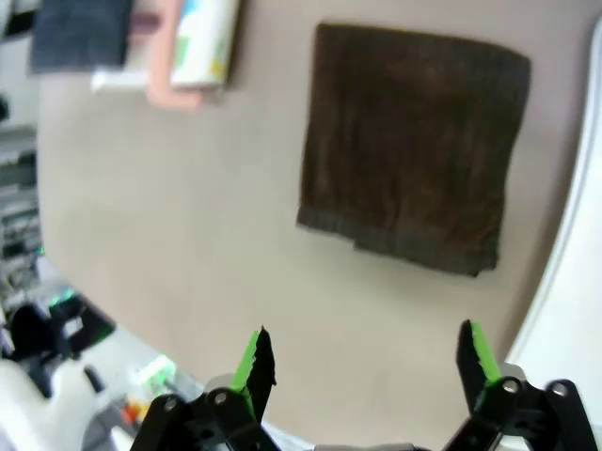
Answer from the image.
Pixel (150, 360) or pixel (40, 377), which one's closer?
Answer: The closer one is pixel (150, 360).
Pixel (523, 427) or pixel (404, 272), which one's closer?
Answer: The closer one is pixel (523, 427).
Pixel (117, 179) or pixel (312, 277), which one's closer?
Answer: The closer one is pixel (312, 277).
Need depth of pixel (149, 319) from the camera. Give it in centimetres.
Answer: About 43 cm.
